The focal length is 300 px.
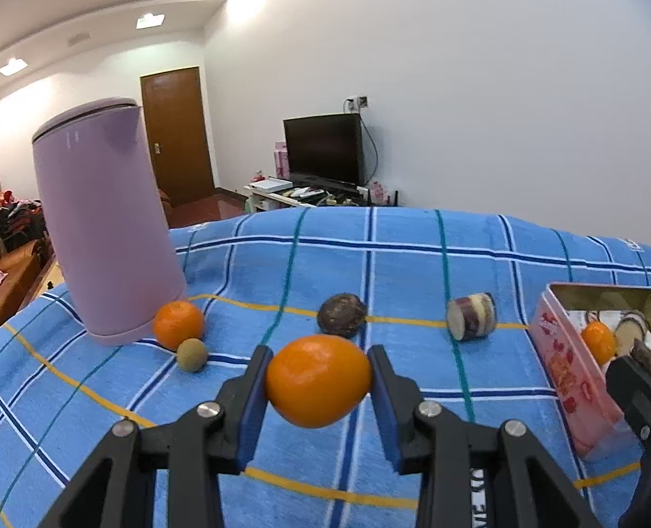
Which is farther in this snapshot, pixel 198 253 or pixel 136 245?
pixel 198 253

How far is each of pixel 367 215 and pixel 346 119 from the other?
148.7 centimetres

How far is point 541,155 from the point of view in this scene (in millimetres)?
935

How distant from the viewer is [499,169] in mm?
1126

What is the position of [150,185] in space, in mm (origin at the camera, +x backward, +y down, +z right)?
(-247, -80, -173)

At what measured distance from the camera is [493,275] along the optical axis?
0.864ft

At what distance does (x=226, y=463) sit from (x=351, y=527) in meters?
0.10

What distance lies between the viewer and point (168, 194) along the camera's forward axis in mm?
3781

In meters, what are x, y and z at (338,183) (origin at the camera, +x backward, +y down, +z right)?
(-1.835, -0.517, 0.085)

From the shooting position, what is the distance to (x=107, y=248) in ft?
0.69

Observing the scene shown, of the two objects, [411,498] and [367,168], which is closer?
[411,498]

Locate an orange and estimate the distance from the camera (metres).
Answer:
(318, 386), 0.090 metres

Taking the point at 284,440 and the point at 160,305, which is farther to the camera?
the point at 160,305

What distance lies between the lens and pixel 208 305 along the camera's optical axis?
282mm

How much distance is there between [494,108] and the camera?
1.03 metres

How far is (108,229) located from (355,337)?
23.7 cm

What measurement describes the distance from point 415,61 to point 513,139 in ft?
2.16

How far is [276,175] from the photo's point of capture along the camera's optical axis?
2471 mm
